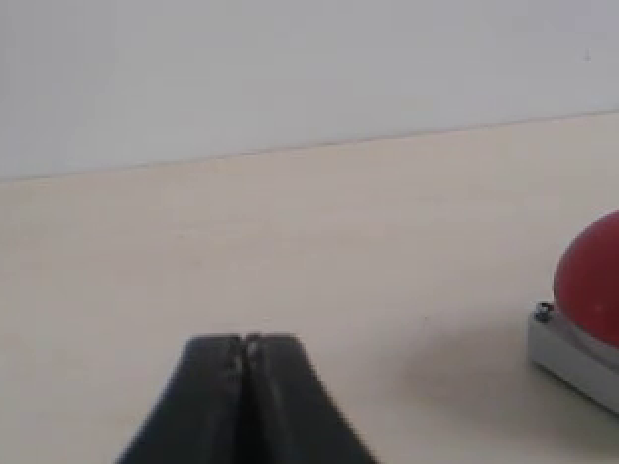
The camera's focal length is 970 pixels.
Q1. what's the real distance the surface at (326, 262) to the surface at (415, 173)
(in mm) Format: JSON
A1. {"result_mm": 124}

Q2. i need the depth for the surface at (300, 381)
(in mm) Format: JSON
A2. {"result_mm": 104}

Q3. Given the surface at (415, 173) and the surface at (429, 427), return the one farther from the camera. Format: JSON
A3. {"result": "surface at (415, 173)"}

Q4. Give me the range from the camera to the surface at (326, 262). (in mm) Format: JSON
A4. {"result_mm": 572}

